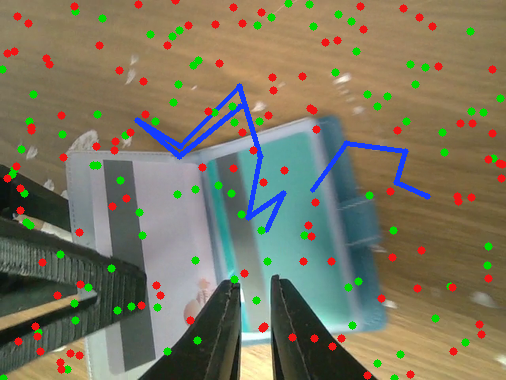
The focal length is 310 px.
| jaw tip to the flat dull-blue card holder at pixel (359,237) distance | 0.062 meters |
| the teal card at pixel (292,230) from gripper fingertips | 0.051 meters |
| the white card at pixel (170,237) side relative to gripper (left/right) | left |
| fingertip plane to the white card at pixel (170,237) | 0.038 meters |
